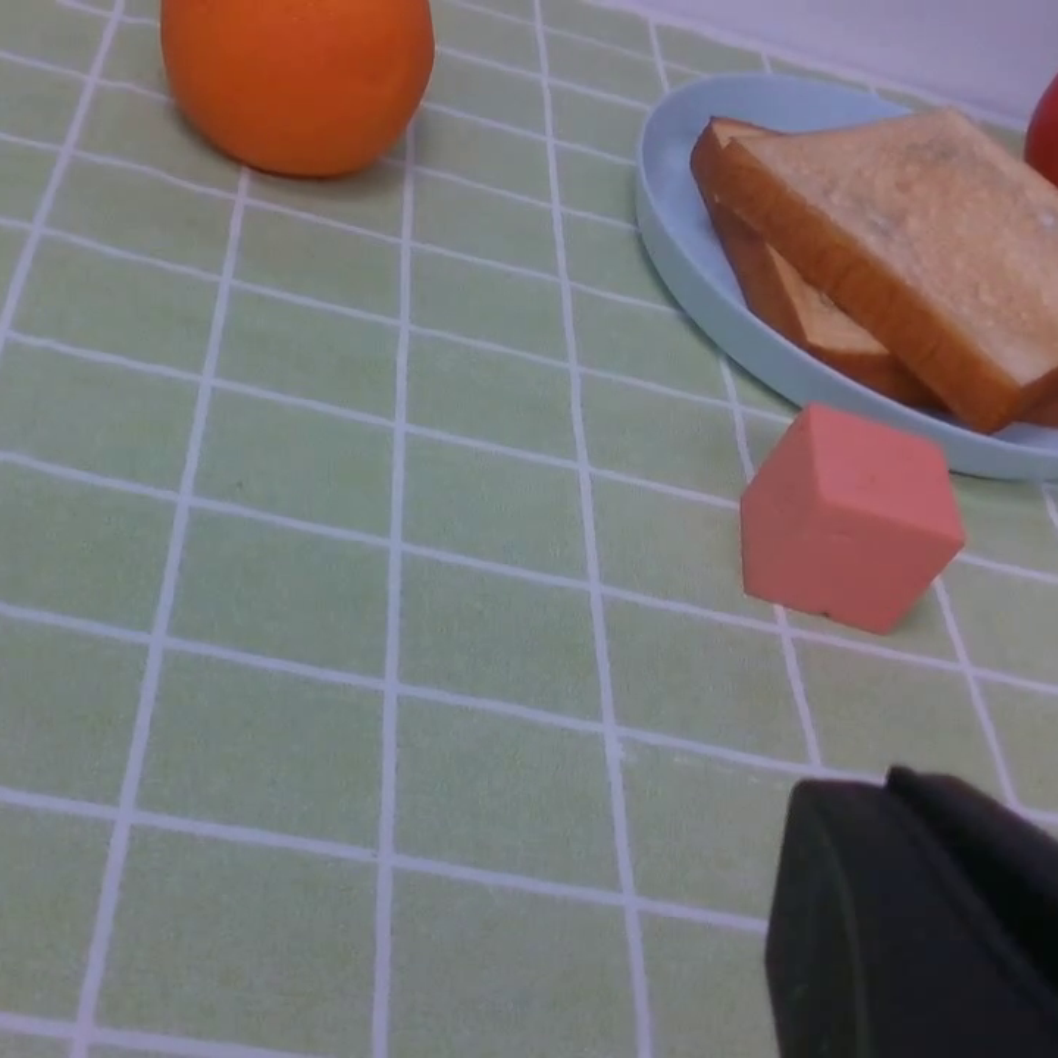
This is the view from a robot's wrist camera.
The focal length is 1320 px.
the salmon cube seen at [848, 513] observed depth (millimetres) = 293
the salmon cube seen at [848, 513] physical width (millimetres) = 50
